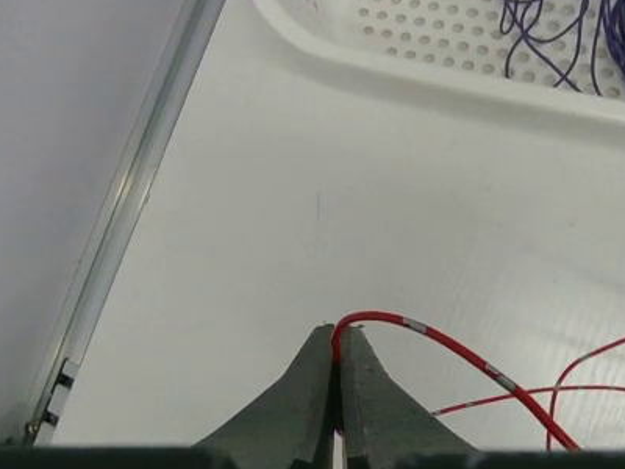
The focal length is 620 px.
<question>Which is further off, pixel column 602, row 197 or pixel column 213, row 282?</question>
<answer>Pixel column 213, row 282.</answer>
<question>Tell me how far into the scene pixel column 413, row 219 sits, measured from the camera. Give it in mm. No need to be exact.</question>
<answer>369 mm.</answer>
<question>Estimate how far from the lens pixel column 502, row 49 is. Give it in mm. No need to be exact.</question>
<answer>361 mm.</answer>
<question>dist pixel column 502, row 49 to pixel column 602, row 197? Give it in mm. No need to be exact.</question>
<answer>105 mm.</answer>
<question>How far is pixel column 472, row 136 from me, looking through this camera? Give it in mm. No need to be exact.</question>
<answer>364 mm.</answer>
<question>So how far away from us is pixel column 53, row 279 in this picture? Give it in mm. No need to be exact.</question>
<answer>452 mm.</answer>
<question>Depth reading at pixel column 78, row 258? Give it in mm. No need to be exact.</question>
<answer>465 mm.</answer>
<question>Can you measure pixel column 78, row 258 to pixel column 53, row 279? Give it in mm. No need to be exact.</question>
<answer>23 mm.</answer>
